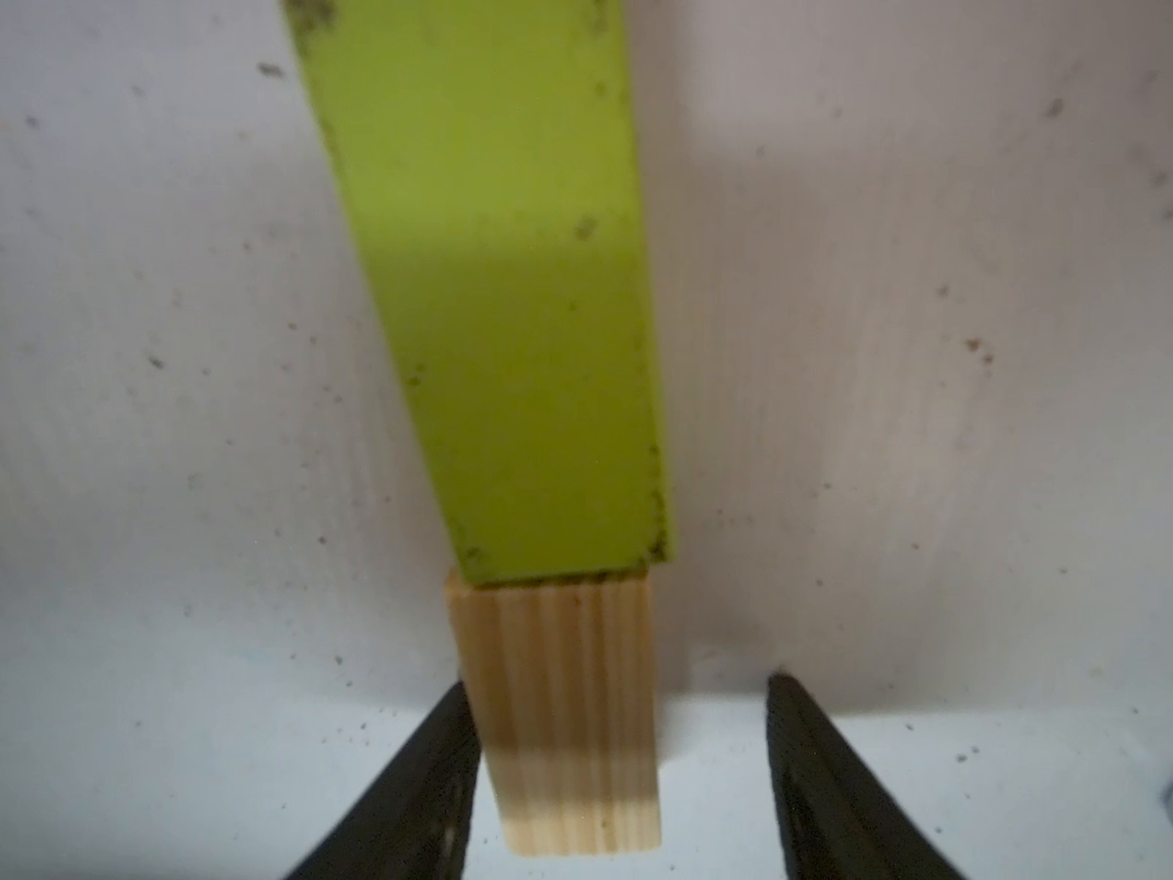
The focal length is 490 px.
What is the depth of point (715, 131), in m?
0.06
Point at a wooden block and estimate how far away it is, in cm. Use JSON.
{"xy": [558, 639], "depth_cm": 7.0}
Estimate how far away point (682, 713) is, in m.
0.10
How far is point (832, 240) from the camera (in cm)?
6.6
